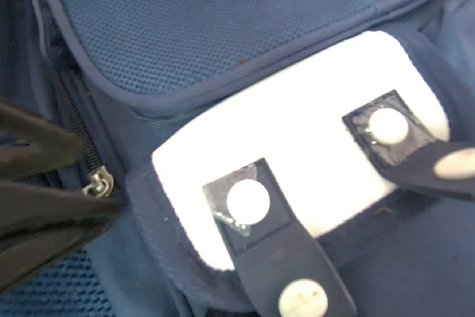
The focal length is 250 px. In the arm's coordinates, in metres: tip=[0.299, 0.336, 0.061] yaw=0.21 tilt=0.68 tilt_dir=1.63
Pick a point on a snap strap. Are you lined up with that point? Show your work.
Snap strap: at (277, 262)
Where the gripper would land if it went straight down: (243, 299)
Gap right in the image ~ 0.008 m
Gap up in the image ~ 0.017 m
Image right, in the arm's axes = (cos(yaw), sin(yaw)) = (cos(0.21), sin(0.21)) = (0.978, 0.208)
Image up, in the arm's axes = (-sin(yaw), cos(yaw)) = (-0.208, 0.978)
Move = gap right * image right + gap up * image up = 0.008 * (0.978, 0.208) + 0.017 * (-0.208, 0.978) = (0.004, 0.018) m
Goal = tip + move = (0.299, 0.336) + (0.004, 0.018) = (0.303, 0.354) m
Length of the move = sqrt(0.004**2 + 0.018**2) = 0.018 m
Lined up (within 0.02 m)? 0.018 < 0.02, so yes
